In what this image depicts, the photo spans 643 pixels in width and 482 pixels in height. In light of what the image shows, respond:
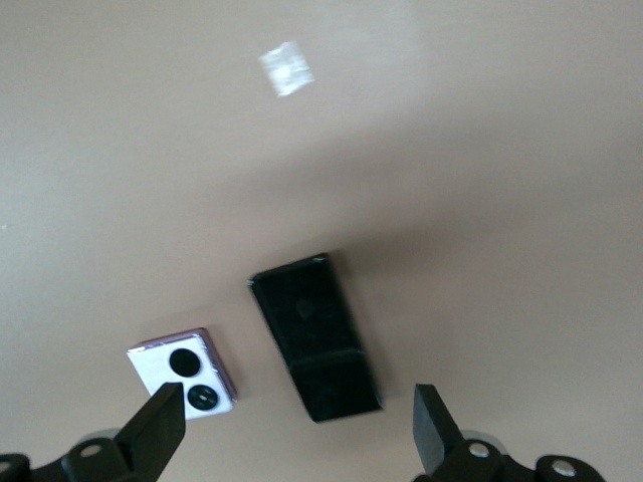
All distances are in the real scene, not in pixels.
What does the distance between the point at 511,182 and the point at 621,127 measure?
3.04 inches

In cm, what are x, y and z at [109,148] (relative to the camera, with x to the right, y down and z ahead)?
(-16.8, -7.6, 30.1)

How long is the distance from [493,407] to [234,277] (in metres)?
0.263

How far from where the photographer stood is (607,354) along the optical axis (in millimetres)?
326

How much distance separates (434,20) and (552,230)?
0.571 feet

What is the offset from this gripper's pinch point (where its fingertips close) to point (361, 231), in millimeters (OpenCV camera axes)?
(39, -73, 144)

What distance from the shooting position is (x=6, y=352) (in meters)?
0.383

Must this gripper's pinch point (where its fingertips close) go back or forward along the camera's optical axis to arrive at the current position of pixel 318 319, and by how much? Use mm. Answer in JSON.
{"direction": "forward", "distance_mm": 163}

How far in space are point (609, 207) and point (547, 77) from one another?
0.351ft

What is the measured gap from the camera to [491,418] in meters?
0.359

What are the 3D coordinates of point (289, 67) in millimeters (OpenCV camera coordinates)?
(-24, -124, 270)

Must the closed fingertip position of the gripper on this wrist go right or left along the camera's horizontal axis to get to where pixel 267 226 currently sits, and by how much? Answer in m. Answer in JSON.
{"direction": "left", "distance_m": 0.035}

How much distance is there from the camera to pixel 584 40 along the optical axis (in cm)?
24.9

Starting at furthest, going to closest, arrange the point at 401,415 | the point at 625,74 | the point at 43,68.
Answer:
1. the point at 401,415
2. the point at 43,68
3. the point at 625,74

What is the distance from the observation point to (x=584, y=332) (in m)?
0.321

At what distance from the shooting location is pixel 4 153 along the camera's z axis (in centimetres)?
31.0

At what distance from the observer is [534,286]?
0.311 meters

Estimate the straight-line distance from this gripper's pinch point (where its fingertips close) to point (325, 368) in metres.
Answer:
0.187

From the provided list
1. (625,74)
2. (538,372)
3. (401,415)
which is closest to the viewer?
(625,74)

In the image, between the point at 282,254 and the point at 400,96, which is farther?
the point at 282,254

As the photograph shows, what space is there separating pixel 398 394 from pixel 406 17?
0.307m

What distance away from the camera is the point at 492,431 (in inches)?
14.33

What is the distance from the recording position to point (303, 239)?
31.5 centimetres

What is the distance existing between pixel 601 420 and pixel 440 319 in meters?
0.181

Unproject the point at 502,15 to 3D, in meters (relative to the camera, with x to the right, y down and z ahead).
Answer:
(0.115, -0.148, 0.248)

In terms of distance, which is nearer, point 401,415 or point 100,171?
point 100,171
